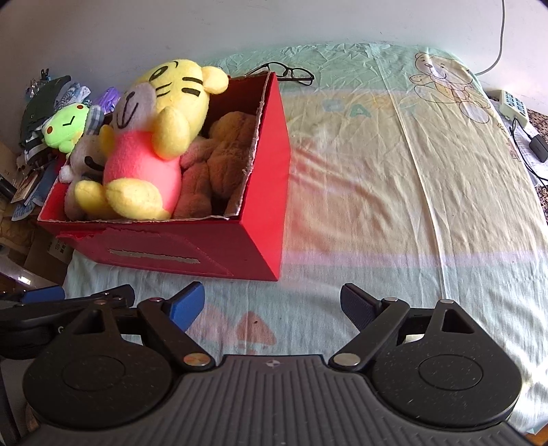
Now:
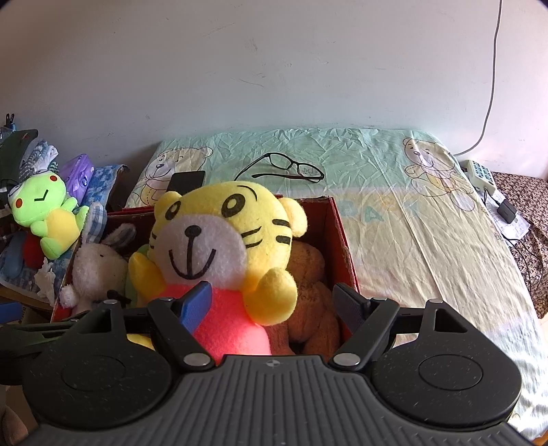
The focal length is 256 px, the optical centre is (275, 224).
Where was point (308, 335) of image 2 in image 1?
[228, 189]
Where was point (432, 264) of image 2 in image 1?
[419, 162]
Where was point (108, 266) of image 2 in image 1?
[95, 146]
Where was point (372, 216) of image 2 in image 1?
[359, 112]
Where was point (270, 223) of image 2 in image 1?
[180, 80]
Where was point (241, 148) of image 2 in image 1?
[248, 63]
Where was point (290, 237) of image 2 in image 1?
[200, 90]
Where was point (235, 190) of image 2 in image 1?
[165, 65]
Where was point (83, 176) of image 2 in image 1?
[110, 105]
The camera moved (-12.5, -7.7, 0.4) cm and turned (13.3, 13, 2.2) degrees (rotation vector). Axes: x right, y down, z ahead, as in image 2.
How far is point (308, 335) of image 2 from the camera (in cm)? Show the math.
In image 1: (228, 189)
Lens distortion: too large to triangulate
Estimated depth ≈ 21.3 cm
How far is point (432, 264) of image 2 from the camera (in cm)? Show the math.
In image 1: (419, 162)
Lens distortion: too large to triangulate
Estimated depth ≈ 34.1 cm
